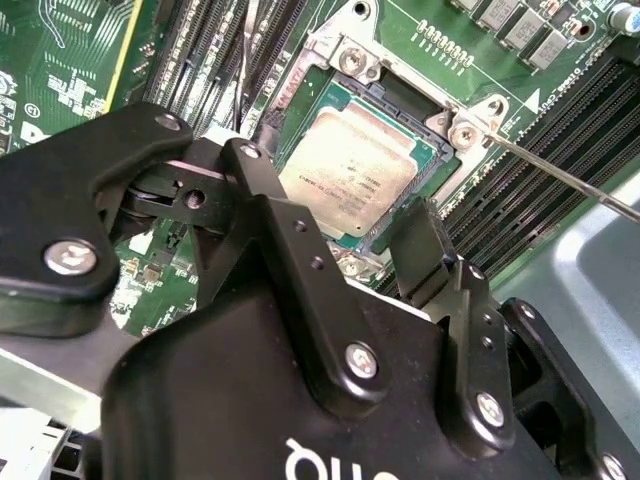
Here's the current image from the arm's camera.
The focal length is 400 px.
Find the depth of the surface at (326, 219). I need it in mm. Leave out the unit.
162
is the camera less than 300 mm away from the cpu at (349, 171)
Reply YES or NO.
YES
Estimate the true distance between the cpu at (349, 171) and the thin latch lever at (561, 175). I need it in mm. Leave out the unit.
79
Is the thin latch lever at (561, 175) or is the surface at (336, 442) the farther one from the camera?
thin latch lever at (561, 175)
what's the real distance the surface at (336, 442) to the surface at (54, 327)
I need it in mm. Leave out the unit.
46
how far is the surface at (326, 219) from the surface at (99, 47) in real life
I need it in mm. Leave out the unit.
99
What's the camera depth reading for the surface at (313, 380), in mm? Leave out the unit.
65
